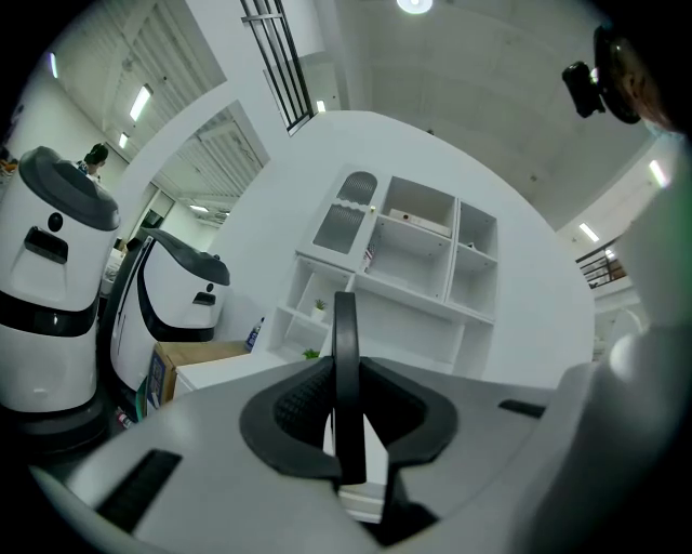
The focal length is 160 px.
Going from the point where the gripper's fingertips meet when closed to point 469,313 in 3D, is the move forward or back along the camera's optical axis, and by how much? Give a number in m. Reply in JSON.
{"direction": "forward", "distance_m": 0.508}

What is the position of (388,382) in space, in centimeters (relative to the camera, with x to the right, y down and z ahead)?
(2.2, 5.5, 7.6)

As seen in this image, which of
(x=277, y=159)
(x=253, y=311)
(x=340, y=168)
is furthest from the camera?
(x=277, y=159)

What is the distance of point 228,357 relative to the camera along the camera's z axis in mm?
634

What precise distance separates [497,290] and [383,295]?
598 millimetres

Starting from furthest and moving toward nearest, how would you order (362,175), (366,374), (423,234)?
(362,175)
(423,234)
(366,374)

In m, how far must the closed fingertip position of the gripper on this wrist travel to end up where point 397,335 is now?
0.84

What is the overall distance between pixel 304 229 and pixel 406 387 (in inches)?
49.69

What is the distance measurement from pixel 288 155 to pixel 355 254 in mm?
1759

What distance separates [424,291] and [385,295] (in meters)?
0.23

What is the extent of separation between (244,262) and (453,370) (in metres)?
1.61

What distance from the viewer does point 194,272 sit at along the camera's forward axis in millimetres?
660

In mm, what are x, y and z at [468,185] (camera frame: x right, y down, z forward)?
(1115, -836, 1177)

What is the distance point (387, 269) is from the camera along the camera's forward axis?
3.116 ft

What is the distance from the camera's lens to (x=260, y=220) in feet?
4.29

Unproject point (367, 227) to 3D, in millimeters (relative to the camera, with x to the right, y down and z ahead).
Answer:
(95, -230, 743)

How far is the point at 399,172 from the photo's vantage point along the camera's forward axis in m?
1.30

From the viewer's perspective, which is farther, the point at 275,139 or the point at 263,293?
the point at 275,139

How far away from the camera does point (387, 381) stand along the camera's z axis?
0.08 meters

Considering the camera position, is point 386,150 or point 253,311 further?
point 386,150

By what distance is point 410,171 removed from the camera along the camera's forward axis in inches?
50.76

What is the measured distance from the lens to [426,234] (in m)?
0.75

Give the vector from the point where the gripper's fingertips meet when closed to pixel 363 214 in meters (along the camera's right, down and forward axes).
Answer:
(0.076, -0.358, 0.660)

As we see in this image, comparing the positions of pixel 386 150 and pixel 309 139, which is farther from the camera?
pixel 309 139

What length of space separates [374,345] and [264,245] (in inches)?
42.86

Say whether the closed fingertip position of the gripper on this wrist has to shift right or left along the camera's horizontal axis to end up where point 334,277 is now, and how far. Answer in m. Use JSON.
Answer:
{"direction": "left", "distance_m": 0.070}

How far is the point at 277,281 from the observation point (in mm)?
1096
